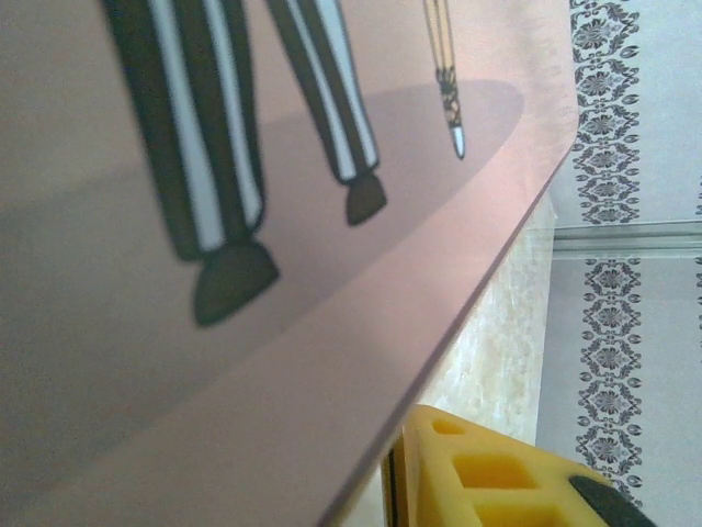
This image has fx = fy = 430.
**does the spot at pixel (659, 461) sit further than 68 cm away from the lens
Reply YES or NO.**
NO

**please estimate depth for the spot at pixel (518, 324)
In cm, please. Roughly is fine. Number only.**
44

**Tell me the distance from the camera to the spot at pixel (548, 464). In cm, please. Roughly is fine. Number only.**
7

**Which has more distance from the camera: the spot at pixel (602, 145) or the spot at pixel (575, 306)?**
spot at pixel (575, 306)

